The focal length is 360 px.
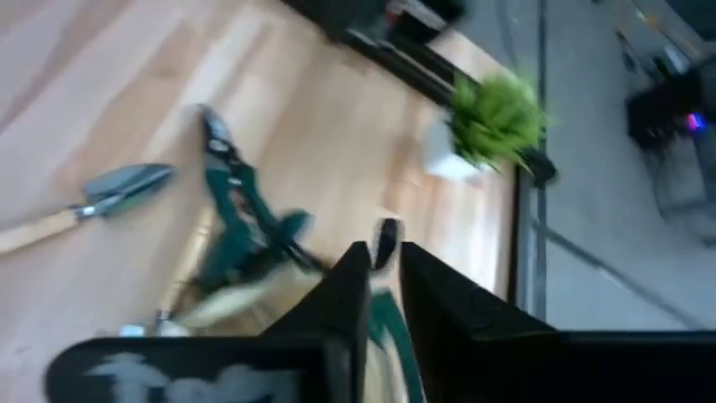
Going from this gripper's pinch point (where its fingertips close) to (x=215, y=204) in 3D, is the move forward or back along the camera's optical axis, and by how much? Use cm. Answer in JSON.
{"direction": "forward", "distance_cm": 21.7}

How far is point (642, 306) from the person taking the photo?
2139 millimetres

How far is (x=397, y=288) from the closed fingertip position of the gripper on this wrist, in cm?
30.1

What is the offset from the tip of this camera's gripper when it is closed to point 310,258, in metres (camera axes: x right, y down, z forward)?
(-0.056, 0.040, 0.251)

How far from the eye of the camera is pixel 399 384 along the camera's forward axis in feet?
1.188

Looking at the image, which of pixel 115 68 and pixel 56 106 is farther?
pixel 115 68

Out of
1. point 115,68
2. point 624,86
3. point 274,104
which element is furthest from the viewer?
point 624,86

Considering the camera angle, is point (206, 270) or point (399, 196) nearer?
point (206, 270)

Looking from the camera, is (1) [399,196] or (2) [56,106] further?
(1) [399,196]

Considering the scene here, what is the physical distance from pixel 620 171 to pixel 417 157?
2.751 meters

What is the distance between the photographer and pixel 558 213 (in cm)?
205.6

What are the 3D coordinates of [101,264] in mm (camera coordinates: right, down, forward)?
(-199, 51, 280)

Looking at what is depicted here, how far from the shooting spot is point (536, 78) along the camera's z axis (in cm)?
243.9

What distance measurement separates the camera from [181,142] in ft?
1.119

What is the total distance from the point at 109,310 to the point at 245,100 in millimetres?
233

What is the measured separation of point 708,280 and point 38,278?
3.693 m

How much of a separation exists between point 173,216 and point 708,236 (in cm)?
379.3

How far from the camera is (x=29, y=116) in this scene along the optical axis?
0.290 m

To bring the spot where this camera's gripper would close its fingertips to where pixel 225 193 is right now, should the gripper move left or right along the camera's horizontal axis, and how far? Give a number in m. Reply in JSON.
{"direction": "left", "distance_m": 0.129}

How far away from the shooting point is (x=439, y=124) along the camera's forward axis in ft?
1.457

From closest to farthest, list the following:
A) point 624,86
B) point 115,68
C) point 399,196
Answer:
point 115,68, point 399,196, point 624,86

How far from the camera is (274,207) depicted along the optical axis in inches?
14.30

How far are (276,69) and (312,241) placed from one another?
205 mm

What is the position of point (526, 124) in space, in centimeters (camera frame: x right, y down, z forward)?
(17.9, -7.8, 38.2)

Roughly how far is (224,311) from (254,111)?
20.6 centimetres

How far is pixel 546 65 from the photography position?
2571mm

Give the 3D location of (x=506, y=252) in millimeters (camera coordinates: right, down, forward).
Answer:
(207, 74, 501)
